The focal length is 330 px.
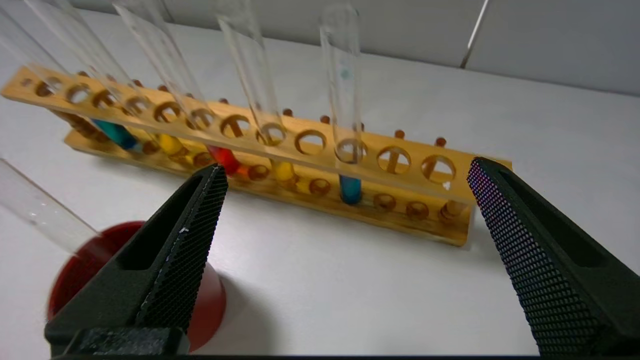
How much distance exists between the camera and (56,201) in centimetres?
18.5

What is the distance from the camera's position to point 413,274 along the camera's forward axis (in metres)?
0.271

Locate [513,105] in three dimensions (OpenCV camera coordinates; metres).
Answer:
(0.207, -0.085, 0.351)

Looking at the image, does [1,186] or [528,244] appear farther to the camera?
[1,186]

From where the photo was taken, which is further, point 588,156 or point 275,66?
point 275,66

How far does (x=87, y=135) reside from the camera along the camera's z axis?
0.340 meters

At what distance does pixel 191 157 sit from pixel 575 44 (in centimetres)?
39.5

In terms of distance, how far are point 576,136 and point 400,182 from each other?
0.787ft

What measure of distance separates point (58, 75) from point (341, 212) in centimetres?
25.3

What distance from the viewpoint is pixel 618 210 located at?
0.946 ft

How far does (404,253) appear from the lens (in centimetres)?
27.9

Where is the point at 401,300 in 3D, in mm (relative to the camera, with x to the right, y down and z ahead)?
(64, 94, 262)

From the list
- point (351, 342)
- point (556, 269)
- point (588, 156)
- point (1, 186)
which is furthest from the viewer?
point (588, 156)

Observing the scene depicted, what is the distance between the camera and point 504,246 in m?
0.100

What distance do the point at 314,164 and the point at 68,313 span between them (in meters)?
0.170

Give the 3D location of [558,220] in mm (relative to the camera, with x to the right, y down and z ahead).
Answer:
(65, 10, 89)

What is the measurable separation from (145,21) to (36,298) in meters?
0.262

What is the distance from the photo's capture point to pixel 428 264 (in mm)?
274

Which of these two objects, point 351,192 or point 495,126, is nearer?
point 351,192

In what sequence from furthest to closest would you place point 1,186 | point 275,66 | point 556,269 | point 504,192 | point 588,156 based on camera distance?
point 275,66 > point 588,156 > point 1,186 > point 504,192 > point 556,269

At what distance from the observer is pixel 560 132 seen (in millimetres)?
331

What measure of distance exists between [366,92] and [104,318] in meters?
0.343

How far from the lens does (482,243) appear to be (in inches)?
11.04
